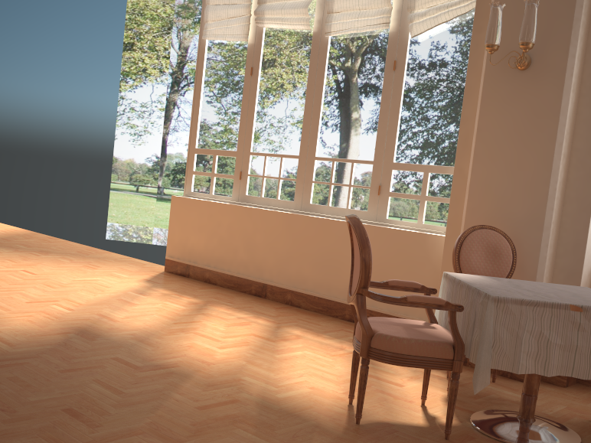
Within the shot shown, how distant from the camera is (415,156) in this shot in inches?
208

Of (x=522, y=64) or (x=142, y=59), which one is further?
(x=142, y=59)

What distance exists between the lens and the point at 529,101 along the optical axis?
415 centimetres

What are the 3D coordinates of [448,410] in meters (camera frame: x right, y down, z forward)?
(0.67, 0.83, 2.91)

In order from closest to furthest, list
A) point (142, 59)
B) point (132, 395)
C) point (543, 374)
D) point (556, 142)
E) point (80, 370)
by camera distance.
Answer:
point (543, 374) → point (132, 395) → point (80, 370) → point (556, 142) → point (142, 59)

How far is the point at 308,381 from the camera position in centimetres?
361

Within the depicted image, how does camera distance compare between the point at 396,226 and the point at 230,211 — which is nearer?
the point at 396,226

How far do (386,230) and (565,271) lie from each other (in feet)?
4.95

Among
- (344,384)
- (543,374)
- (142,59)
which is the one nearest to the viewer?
(543,374)

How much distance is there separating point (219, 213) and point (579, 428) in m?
4.09

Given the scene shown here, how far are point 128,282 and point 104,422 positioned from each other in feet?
11.7

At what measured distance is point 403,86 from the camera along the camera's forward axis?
5.39 meters

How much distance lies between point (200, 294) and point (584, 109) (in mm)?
3478

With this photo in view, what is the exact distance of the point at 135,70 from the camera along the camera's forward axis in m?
12.9

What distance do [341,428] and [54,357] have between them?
1.60 meters

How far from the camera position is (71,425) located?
2656 mm

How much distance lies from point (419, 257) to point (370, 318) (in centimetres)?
185

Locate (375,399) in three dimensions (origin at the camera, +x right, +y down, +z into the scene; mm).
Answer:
(408, 907, 3420)

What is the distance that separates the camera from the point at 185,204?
22.8 ft

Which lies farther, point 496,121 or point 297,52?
point 297,52

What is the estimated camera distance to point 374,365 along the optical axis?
4.11m

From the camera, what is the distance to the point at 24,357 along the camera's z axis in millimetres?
3496

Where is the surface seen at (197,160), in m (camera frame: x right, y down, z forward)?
(-1.02, -0.63, 7.11)
